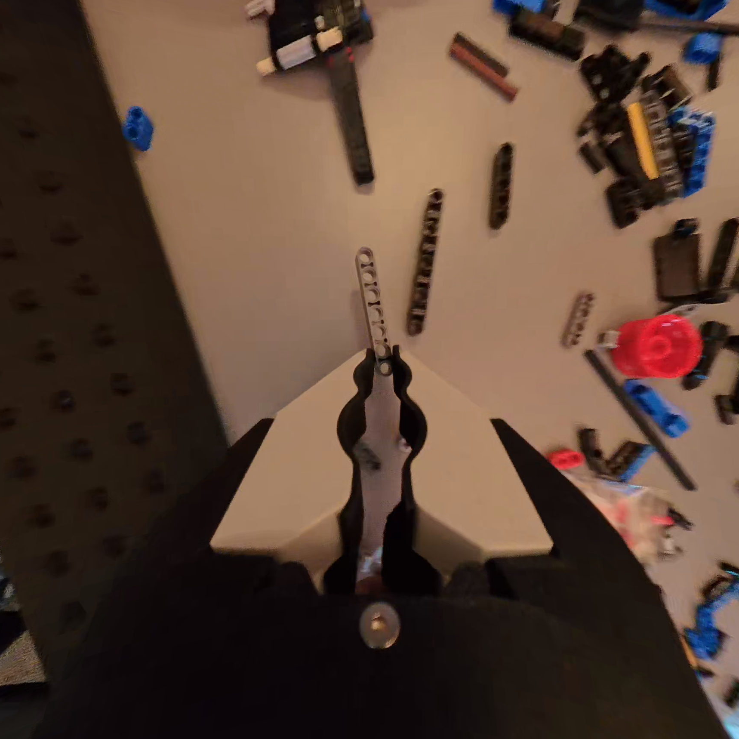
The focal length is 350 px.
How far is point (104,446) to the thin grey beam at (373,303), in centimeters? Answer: I'd say 12.8 centimeters.
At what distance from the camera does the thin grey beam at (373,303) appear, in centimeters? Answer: Close to 15.2 centimeters.
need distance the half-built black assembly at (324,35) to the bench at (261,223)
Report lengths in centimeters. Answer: My estimate is 8.1 centimeters.
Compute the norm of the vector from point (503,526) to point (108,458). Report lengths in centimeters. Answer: Best guess: 15.9 centimeters.
